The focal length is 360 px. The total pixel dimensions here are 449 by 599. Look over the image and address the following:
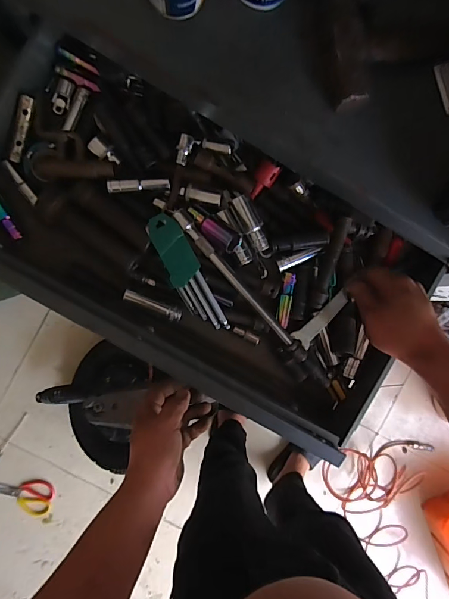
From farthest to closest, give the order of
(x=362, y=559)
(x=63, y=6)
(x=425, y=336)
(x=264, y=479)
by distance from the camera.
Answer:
(x=264, y=479), (x=362, y=559), (x=63, y=6), (x=425, y=336)

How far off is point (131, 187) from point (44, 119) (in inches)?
5.82

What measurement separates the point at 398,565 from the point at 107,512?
1.34 meters

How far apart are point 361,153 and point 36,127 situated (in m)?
0.41

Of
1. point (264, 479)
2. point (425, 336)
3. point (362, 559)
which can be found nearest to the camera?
point (425, 336)

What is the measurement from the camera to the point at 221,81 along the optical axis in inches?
15.47

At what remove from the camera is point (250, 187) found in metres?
0.50

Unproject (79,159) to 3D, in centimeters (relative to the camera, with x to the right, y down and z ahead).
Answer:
(-18.8, -18.1, 47.0)

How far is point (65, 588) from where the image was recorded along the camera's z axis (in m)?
0.32

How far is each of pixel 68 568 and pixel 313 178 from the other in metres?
0.46

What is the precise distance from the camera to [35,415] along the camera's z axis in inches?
46.09

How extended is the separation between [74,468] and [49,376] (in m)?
0.31

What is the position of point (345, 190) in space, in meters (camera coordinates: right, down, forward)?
(0.137, -0.124, 0.410)

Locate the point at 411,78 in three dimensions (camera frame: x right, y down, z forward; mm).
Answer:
(209, -246, 405)

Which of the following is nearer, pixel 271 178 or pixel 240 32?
pixel 240 32

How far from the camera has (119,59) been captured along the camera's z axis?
42.5cm

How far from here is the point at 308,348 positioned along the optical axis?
501 millimetres

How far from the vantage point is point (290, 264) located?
50.1 centimetres

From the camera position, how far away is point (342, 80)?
0.37 meters

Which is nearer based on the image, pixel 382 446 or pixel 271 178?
pixel 271 178

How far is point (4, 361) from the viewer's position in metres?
1.18

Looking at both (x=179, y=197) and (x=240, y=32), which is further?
(x=179, y=197)

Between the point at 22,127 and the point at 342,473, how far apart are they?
1.31 meters
